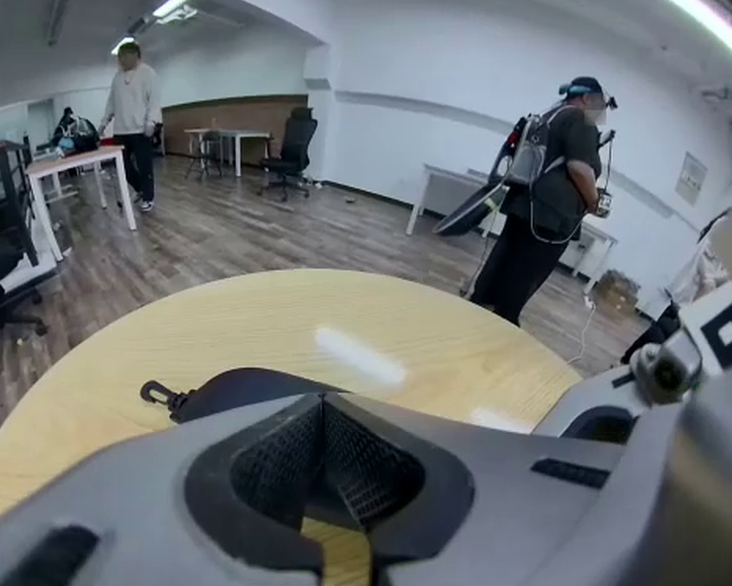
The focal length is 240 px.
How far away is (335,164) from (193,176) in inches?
94.82

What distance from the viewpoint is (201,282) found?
1228 mm

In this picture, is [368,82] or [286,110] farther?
[286,110]

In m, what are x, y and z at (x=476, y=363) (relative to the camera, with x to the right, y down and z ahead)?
(0.117, 0.074, 0.241)

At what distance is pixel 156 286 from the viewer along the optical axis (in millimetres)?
1076

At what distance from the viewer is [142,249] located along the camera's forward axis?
1300mm

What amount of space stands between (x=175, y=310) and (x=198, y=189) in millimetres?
3460

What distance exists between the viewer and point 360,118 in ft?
9.825

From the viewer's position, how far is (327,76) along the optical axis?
8.371ft

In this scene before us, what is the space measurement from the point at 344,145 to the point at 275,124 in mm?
1388

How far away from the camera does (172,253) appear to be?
1354 mm

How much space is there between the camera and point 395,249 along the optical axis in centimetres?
222.6

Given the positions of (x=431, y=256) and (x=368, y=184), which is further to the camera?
(x=368, y=184)

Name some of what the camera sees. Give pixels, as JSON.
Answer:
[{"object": "case", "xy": [226, 385]}]

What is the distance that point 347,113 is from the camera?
3008mm

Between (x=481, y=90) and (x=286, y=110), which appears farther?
(x=286, y=110)

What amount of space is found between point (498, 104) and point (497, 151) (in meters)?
0.590

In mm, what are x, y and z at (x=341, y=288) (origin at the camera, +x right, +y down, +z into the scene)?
(-29, -6, 288)
